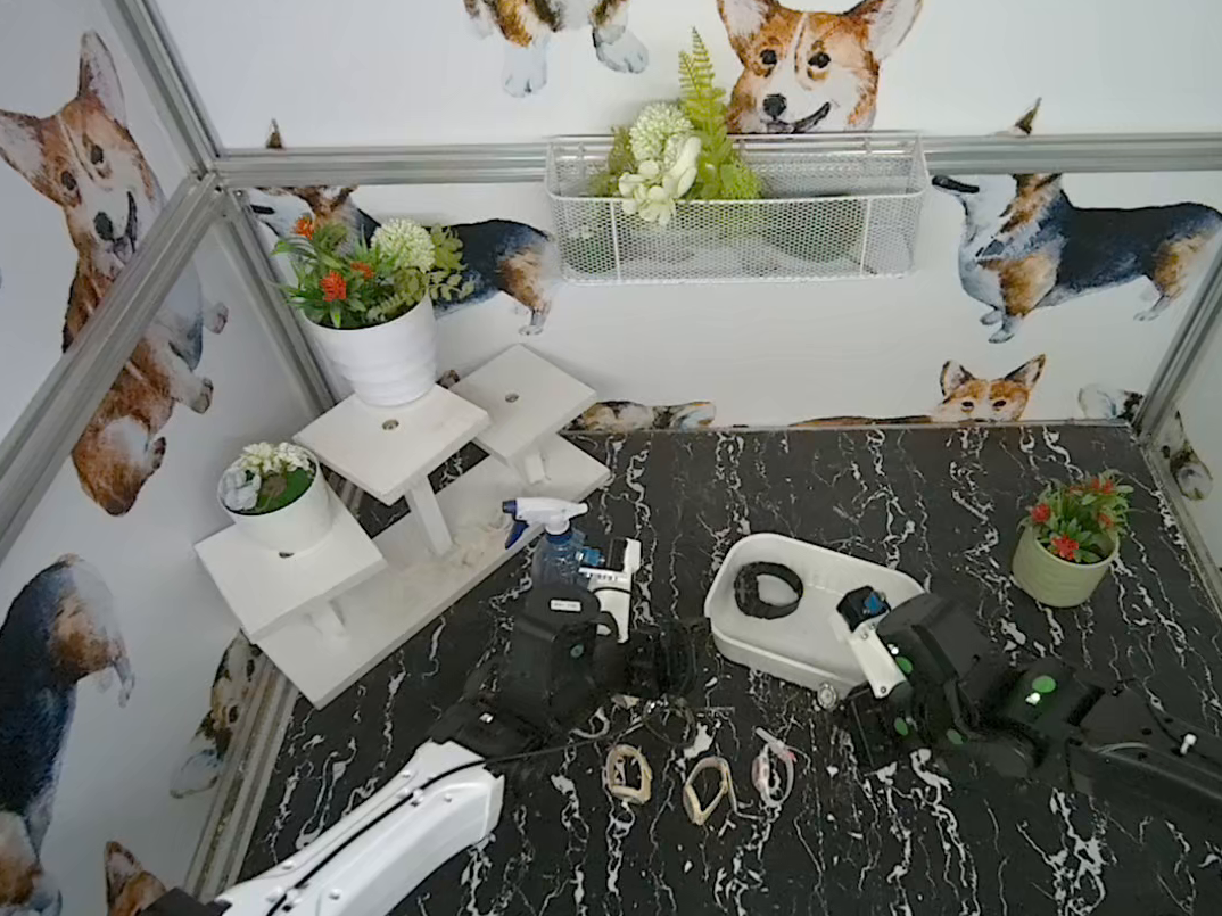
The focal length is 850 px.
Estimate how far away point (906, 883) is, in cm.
84.1
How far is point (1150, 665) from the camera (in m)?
0.999
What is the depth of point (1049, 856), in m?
0.856
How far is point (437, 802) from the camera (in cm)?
54.3
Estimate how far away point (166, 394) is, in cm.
87.1
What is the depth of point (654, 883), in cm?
84.4
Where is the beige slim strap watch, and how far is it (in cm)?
(701, 813), 85.9 cm
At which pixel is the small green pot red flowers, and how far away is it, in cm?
(1066, 543), 98.0 cm
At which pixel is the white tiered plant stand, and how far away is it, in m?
(437, 470), 0.913 m
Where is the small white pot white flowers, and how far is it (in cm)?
(275, 494), 85.9 cm
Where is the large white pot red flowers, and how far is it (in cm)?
(368, 302), 85.3 cm
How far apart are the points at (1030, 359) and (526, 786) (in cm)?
92.7
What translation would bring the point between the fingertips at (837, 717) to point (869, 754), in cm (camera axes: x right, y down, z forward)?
1.1, 0.4, -11.1
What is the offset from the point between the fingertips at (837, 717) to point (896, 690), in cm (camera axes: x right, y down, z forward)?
3.5, -4.8, -9.9
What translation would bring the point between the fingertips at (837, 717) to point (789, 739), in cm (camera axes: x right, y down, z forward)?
-3.8, 5.2, 11.2
